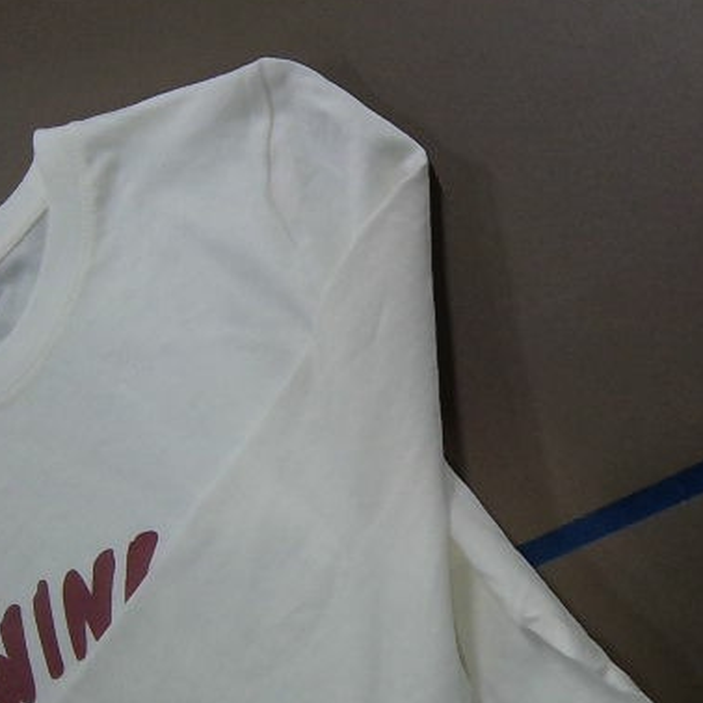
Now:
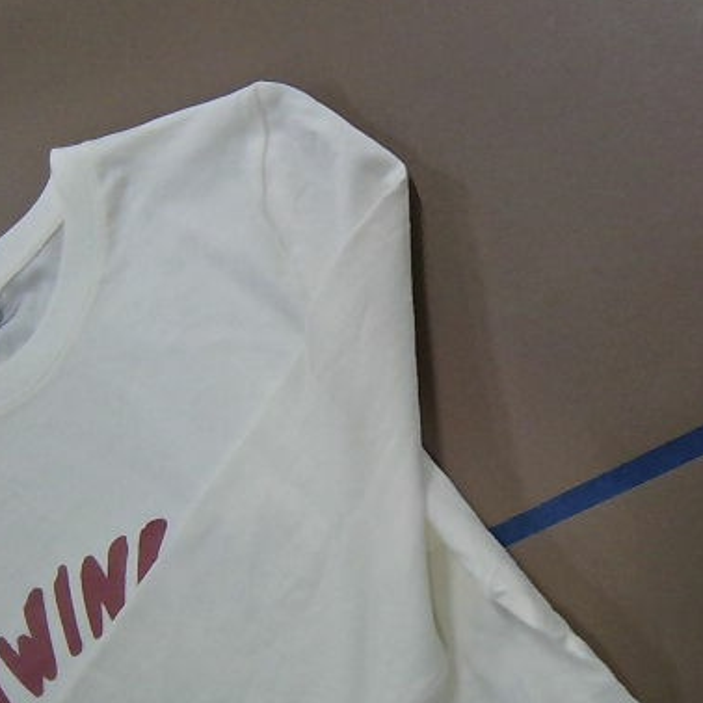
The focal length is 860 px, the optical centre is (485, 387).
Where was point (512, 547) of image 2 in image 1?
[542, 568]
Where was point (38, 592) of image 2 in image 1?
[15, 609]
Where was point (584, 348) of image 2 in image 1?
[624, 350]
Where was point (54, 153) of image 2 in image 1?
[38, 134]
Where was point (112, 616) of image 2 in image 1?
[97, 636]
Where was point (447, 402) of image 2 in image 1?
[470, 408]
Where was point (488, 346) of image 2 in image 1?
[516, 348]
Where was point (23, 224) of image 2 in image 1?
[3, 210]
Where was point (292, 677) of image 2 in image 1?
out of view
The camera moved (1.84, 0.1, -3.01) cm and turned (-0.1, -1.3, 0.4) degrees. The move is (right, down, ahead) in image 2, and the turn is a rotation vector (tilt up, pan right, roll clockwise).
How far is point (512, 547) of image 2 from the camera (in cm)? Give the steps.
Match in image 1: (542, 568)
Lens distortion: small
Without the rotation = (542, 568) rotated by (0.1, 1.3, -0.4) degrees = (563, 566)
Shift in x = 563 − 512 = 51 px
Pixels from centre = 563 − 485 = 78 px
Depth = (focal length × move right − pixels from centre × move ahead) / shift = (860 × 1.84 − 78 × (-3.01)) / 51 = (1582.4 − (-234.78)) / 51 = 1817.18 / 51 = 35.6 cm
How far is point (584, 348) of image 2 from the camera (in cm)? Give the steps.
Match in image 1: (624, 350)
Lens distortion: small
Without the rotation = (624, 350) rotated by (0.1, 1.3, -0.4) degrees = (644, 347)
Shift in x = 644 − 584 = 60 px
Pixels from centre = 644 − 485 = 159 px
Depth = (focal length × move right − pixels from centre × move ahead) / shift = (860 × 1.84 − 159 × (-3.01)) / 60 = (1582.4 − (-478.59)) / 60 = 2060.99 / 60 = 34.3 cm
